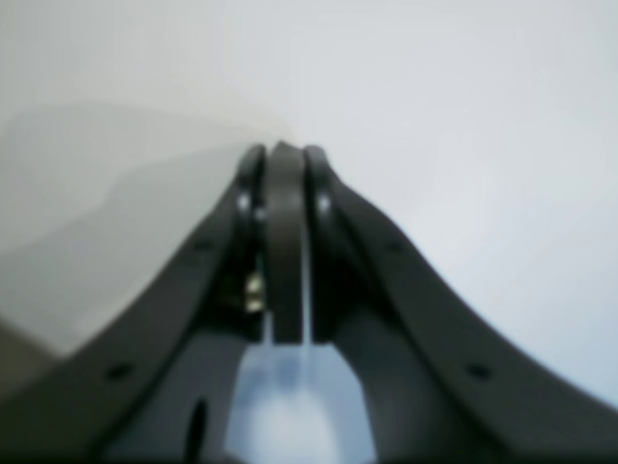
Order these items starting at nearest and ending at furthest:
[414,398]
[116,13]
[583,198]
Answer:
1. [414,398]
2. [116,13]
3. [583,198]

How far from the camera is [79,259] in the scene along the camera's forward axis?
128mm

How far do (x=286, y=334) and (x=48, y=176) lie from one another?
7.5cm

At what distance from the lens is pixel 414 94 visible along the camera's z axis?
0.426ft

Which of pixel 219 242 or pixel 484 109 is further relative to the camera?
pixel 484 109

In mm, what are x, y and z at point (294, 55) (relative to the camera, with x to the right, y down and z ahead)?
(-4, -46, 120)

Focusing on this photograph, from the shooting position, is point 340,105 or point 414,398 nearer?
point 414,398

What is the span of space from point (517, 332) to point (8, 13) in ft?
0.588

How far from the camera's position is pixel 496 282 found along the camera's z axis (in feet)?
0.522

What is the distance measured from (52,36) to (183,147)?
40mm

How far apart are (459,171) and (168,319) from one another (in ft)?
0.340

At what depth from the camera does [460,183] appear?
14.3cm

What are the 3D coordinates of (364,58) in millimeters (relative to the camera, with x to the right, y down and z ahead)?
(15, -47, 124)

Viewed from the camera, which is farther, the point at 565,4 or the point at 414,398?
the point at 565,4

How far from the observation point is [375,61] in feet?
0.408

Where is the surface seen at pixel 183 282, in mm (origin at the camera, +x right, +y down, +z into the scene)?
(-20, 8, 75)

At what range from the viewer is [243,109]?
122mm

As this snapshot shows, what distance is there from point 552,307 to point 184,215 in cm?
13.0

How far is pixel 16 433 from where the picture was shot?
0.047 meters

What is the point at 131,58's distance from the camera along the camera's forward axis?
11.2 centimetres

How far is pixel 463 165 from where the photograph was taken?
0.141 m

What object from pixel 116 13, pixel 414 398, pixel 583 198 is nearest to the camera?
pixel 414 398
